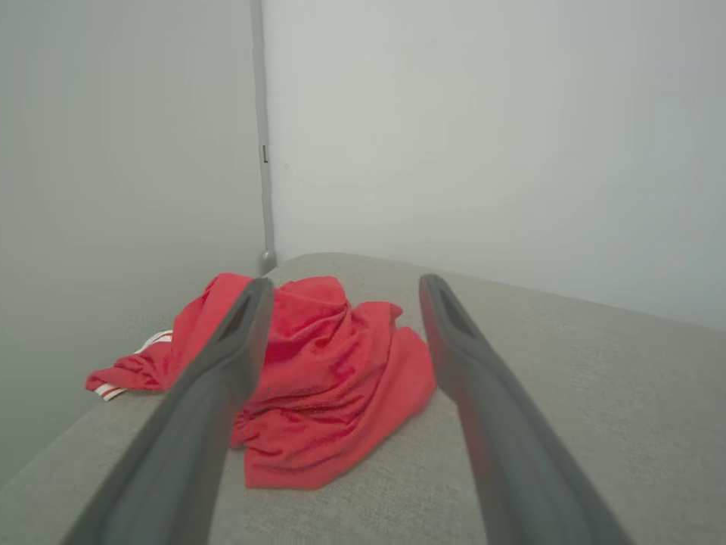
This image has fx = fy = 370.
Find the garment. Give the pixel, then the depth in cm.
x=327, y=378, 25.4 cm

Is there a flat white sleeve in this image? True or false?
false

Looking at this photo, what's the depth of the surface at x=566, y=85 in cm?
53.0

